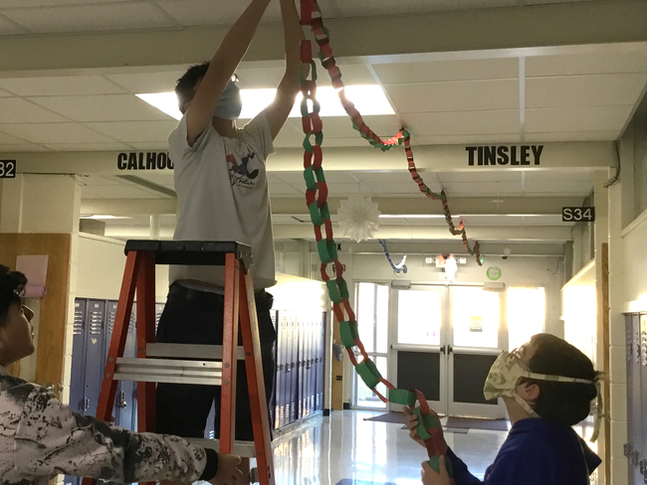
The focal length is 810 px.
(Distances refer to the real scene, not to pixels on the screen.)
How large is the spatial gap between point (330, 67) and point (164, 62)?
1.03m

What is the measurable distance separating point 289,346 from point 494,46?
861 cm

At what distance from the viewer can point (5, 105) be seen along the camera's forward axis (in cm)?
478

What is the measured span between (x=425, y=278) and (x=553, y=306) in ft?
7.16

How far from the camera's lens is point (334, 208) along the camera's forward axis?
8463 mm

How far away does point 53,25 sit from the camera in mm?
3393

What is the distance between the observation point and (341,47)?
10.9 feet

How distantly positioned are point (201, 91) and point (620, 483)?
4.45m

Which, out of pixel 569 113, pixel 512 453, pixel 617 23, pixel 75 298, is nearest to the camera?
pixel 512 453

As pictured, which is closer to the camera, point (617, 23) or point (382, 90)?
point (617, 23)

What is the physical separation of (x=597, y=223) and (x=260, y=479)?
16.1 feet

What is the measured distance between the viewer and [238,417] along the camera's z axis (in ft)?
7.06

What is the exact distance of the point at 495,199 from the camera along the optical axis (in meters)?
8.43

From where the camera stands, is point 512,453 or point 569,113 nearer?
point 512,453

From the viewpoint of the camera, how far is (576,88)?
435 cm

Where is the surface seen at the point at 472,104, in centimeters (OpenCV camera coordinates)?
(85, -79, 470)

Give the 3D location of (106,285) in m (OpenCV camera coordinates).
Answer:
(-1.83, 0.36, 6.68)

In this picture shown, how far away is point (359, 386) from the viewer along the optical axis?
14933mm

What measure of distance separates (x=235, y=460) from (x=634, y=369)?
10.3ft

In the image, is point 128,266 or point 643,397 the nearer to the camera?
point 128,266

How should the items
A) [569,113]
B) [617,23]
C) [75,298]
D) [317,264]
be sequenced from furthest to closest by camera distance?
1. [317,264]
2. [75,298]
3. [569,113]
4. [617,23]

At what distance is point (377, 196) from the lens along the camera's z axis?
8405 mm

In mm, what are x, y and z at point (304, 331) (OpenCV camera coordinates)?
(-302, 1352, 12360)
